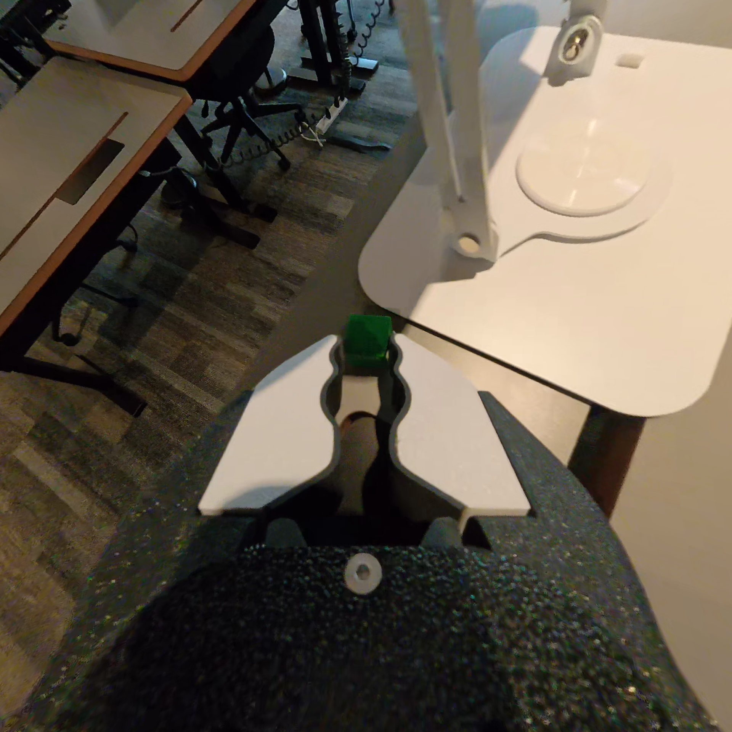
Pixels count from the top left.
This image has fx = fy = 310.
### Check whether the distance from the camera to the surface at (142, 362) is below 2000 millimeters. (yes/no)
yes

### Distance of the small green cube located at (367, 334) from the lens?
Around 140 millimeters.

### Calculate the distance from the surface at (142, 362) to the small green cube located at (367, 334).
Straight line: 1800 millimeters.

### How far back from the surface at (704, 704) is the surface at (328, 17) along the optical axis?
That's about 1571 millimeters.

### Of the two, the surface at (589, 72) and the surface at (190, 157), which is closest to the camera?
Looks like the surface at (589, 72).

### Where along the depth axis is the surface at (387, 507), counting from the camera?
Maybe 137 millimeters.

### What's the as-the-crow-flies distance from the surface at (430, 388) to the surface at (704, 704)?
It's about 142 millimeters.

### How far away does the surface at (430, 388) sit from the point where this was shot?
97 millimeters from the camera.

